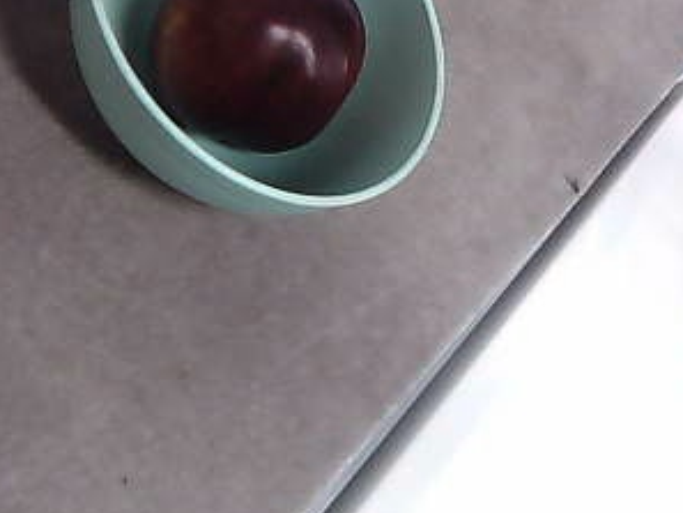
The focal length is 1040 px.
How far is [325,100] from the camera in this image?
32.0 centimetres

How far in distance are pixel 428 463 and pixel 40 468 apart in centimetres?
13.8

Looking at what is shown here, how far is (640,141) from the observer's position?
48.9cm

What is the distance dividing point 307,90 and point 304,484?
0.12 meters

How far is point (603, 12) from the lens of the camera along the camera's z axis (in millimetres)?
497

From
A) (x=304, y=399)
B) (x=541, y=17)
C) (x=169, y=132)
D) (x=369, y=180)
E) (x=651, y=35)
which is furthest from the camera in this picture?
(x=651, y=35)

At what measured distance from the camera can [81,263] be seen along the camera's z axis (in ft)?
1.02

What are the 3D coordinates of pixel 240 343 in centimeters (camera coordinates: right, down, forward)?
(-3.3, 2.8, 33.5)

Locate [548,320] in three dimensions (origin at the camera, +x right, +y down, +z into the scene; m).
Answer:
(0.083, 0.026, 0.417)

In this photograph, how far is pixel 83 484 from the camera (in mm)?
292

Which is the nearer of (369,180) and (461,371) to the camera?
(369,180)

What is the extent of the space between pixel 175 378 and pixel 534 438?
150mm

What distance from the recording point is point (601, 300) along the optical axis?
1.439 feet

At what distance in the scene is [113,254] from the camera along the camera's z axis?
31.9cm

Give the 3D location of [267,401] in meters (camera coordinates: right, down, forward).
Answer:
(-0.024, 0.047, 0.333)

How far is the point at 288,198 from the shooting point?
0.952ft

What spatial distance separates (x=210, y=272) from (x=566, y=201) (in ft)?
0.58

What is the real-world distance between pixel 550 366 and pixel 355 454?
0.10 m

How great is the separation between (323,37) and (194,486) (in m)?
0.14

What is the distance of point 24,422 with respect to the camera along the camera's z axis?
0.945ft

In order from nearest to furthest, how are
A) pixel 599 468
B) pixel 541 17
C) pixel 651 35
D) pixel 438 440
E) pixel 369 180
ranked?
pixel 369 180 < pixel 438 440 < pixel 599 468 < pixel 541 17 < pixel 651 35

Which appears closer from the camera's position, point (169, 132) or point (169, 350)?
point (169, 132)

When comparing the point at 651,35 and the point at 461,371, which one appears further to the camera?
the point at 651,35
